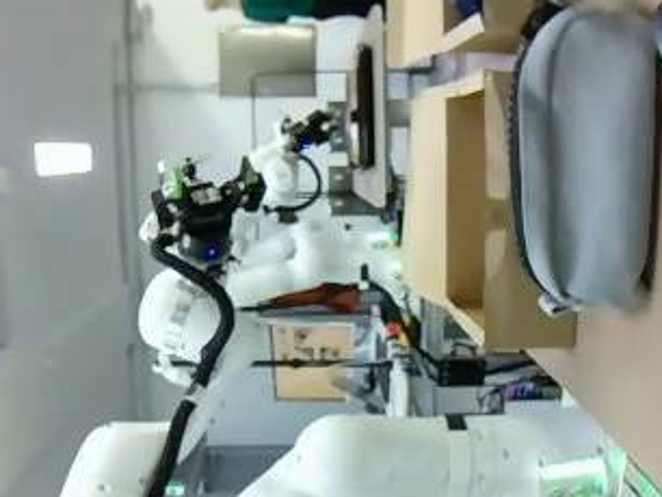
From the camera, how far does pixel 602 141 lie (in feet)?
1.641

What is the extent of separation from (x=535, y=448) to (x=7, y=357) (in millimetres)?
3257

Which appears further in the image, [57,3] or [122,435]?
[57,3]

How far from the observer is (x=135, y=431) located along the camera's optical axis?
104.0 centimetres

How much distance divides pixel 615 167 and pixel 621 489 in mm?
513

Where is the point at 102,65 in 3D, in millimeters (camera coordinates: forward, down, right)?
(5364, -1329, -1595)

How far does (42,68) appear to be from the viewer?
13.769 feet

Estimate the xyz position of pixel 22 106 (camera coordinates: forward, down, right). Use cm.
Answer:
(390.0, -78.0, -160.0)

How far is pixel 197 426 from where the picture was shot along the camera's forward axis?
107.1 cm

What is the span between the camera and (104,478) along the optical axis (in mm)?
984

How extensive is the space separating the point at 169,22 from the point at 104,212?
168.8cm

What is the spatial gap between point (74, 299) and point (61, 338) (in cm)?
33.5

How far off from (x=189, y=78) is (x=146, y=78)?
340 mm

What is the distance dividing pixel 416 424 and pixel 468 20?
49.4 cm

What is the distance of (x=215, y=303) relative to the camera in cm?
109.0

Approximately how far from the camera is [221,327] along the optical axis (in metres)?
1.069

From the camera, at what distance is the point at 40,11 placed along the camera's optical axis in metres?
4.123

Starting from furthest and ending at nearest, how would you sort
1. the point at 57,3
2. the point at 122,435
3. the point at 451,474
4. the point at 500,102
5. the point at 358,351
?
the point at 57,3
the point at 358,351
the point at 122,435
the point at 451,474
the point at 500,102

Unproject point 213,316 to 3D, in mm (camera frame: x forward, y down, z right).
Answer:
(1095, 94, -165)

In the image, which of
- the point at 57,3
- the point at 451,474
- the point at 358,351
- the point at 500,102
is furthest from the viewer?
the point at 57,3

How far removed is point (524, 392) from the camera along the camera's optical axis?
8.491ft

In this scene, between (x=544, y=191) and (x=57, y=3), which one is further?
(x=57, y=3)

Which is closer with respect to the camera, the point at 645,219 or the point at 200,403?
the point at 645,219
